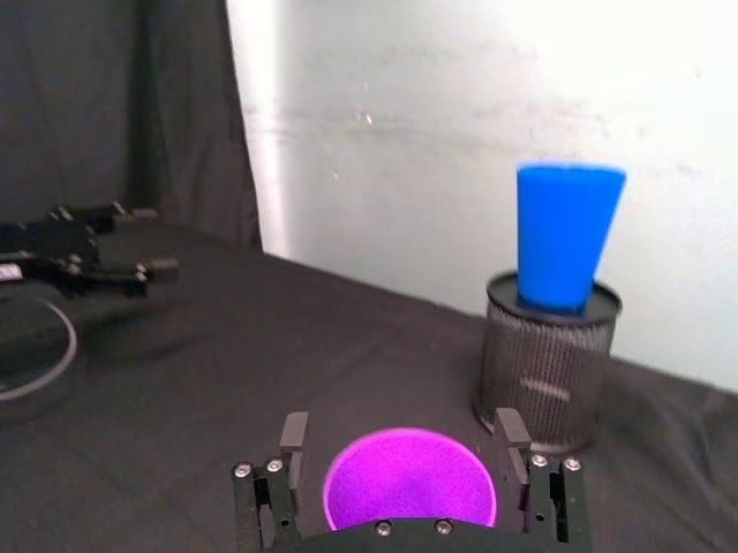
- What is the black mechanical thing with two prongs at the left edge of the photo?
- It is another robot gripper.
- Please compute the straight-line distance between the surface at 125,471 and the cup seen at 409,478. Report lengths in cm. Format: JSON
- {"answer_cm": 18.9}
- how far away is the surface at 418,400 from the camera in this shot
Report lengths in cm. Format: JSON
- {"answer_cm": 35.0}
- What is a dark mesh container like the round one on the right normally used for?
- It is normally used for holding pens, pencils and other small items.
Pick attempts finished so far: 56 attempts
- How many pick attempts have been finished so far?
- 56 attempts
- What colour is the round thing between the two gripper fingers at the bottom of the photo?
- Bright purple or magenta
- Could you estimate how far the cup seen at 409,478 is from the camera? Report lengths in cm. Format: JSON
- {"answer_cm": 19.8}
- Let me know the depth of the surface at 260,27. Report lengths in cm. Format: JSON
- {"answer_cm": 93.2}
